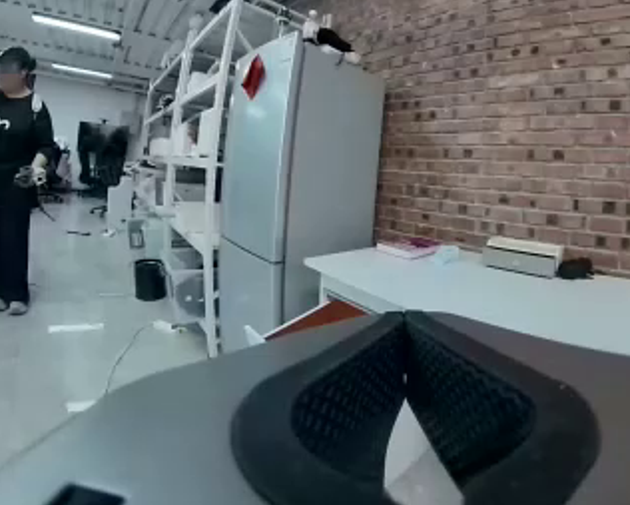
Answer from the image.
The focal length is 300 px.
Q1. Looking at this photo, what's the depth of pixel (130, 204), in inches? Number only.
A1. 162.2

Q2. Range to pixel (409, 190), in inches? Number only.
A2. 51.5

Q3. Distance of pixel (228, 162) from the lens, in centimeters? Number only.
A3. 135.7

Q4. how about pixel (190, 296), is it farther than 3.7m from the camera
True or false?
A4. False

